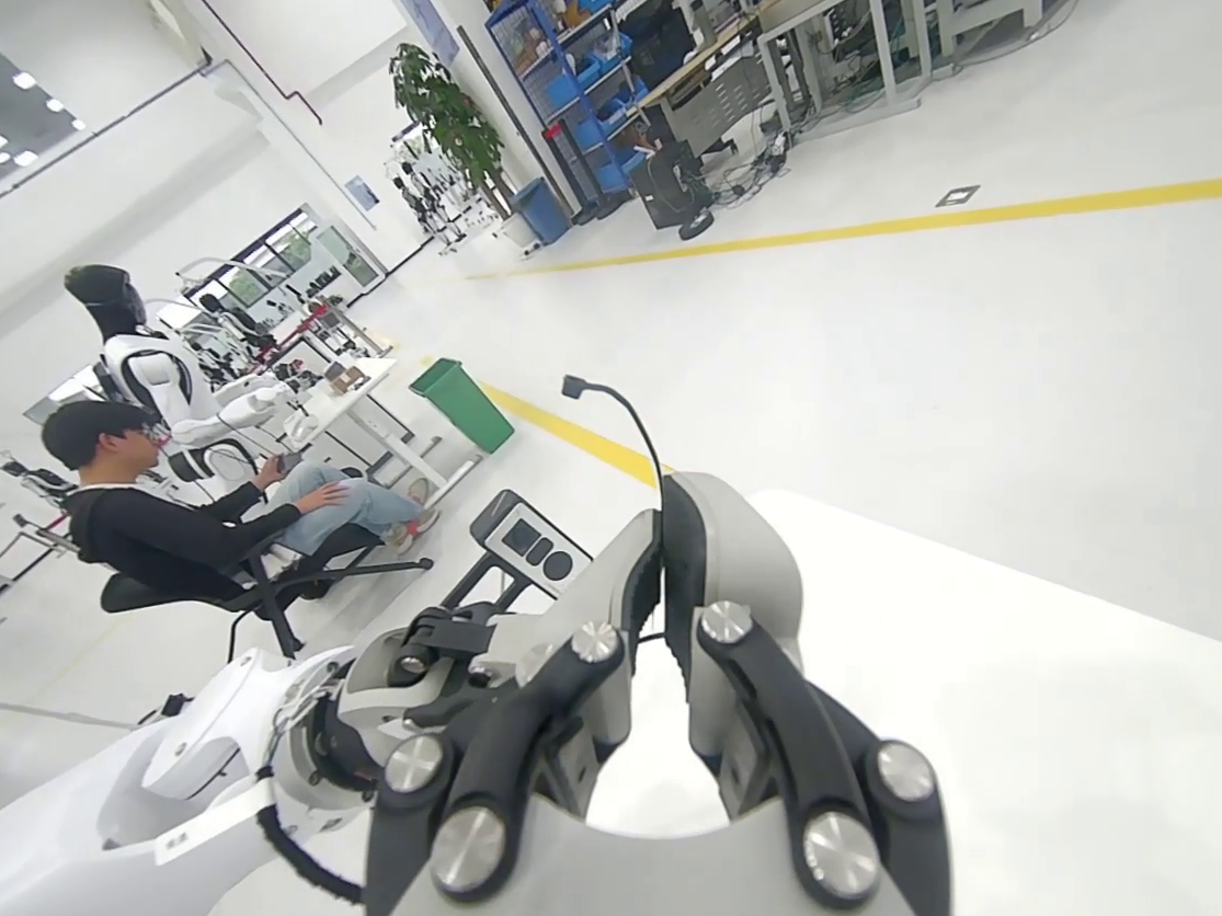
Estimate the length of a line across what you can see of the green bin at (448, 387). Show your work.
True size ≈ 49.8 cm
Edge pixels: (427, 368), (499, 445)
Size in pixels = √((499 - 427)² + (445 - 368)²) = 105 px
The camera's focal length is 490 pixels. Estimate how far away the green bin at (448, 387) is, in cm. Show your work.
Depth = focal length × true size / size in pixels = 490 × 49.8 / 105 = 232.4 cm
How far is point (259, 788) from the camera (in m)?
0.187
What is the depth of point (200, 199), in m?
4.755
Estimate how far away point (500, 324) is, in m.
4.051
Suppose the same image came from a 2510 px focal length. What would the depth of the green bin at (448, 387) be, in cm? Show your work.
Depth = focal length × true size / size in pixels = 2510 × 49.8 / 105 = 1190.5 cm
